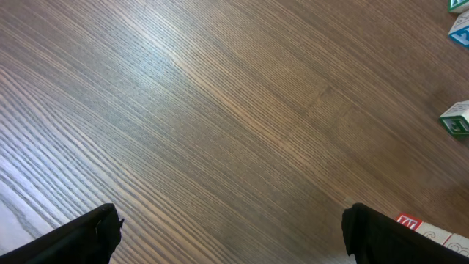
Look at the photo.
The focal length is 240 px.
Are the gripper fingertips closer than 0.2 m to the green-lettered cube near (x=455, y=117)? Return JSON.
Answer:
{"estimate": false}
